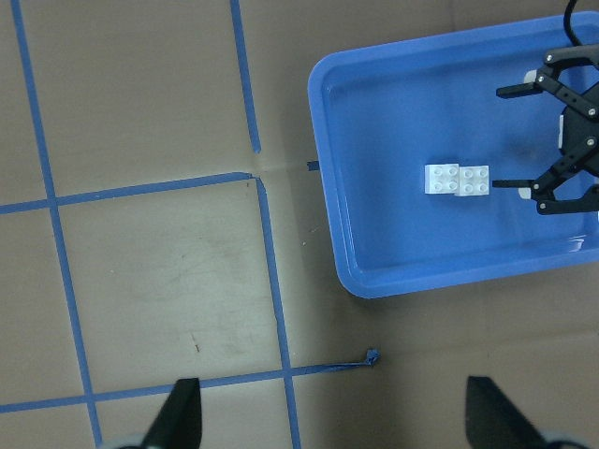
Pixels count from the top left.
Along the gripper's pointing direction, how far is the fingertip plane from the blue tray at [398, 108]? Approx. 0.348 metres.
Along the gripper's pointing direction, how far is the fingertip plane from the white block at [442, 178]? Approx. 0.328 metres.
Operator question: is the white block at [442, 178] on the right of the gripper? Yes
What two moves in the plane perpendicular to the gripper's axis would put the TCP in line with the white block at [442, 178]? It's 0.139 metres right and 0.074 metres up in the gripper's frame.
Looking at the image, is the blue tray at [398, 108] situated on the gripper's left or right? The answer is right.
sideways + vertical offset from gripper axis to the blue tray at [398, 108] The in-plane displacement from the gripper axis to the blue tray at [398, 108] amounts to 0.093 metres right and 0.152 metres up.
